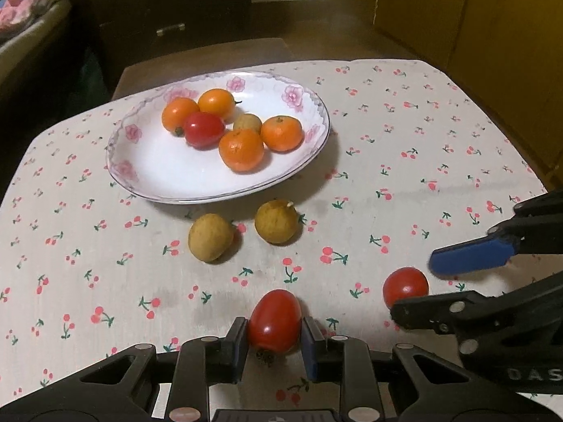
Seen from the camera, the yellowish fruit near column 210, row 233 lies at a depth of 18 cm.
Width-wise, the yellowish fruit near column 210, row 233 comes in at 3 cm.
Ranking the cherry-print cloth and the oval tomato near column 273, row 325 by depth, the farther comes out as the cherry-print cloth.
